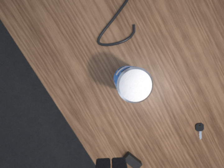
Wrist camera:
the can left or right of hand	right
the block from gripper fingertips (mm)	356
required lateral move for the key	right
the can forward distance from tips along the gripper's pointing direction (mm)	187
